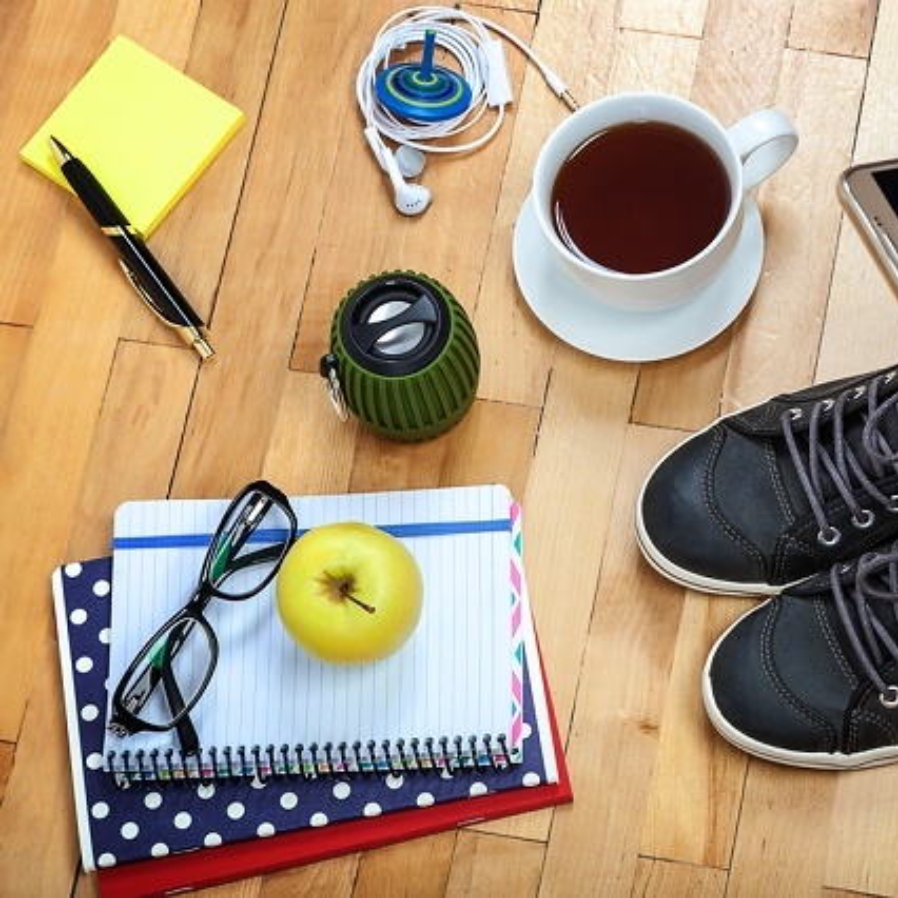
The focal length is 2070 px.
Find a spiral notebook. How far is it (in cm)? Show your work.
Position in the image: (323, 696)
Endpoints: (112, 658), (521, 637)
Apparent size = √((521 - 112)² + (658 - 637)²) = 410 px
Actual size ≈ 19.2 cm
Depth = focal length × actual size / apparent size = 2070 × 19.2 / 410 = 96.9 cm
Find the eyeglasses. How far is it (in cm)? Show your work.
Position in the image: (190, 627)
Endpoints: (138, 732), (279, 490)
Apparent size = √((279 - 138)² + (732 - 490)²) = 280 px
Actual size ≈ 13.0 cm
Depth = focal length × actual size / apparent size = 2070 × 13.0 / 280 = 96.1 cm
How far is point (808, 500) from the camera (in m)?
0.988
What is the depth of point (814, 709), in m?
0.973
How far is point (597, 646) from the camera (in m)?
1.002
